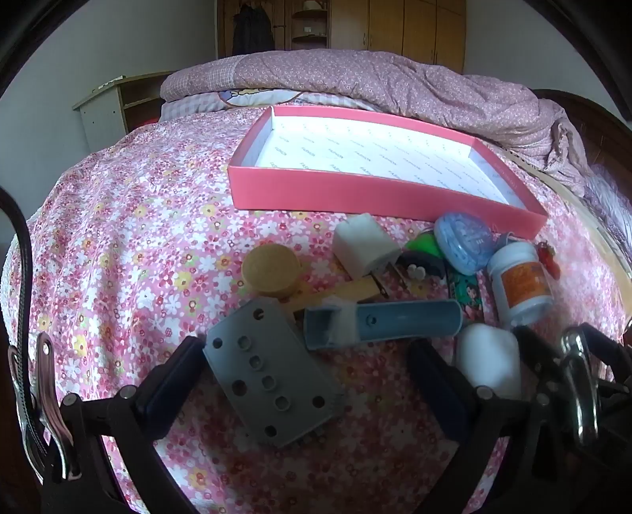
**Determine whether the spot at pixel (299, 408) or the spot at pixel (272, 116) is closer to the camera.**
The spot at pixel (299, 408).

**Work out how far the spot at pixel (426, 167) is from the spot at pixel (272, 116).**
7.2 in.

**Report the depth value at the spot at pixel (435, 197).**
5.6 in.

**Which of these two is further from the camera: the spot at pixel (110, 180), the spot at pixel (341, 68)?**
The spot at pixel (341, 68).

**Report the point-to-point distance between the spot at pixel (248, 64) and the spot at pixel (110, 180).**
24.4 in.

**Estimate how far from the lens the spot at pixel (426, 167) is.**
9.1 in.

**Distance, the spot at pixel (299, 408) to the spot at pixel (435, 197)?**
5.6 in.

